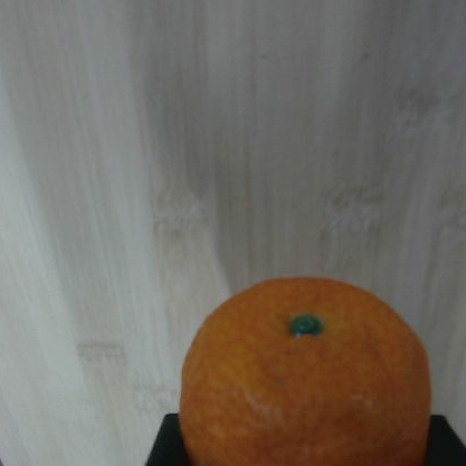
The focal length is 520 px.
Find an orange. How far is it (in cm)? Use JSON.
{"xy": [305, 399], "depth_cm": 12.2}
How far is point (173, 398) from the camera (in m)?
0.215
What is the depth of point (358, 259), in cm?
17.4
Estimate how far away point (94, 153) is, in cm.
15.7
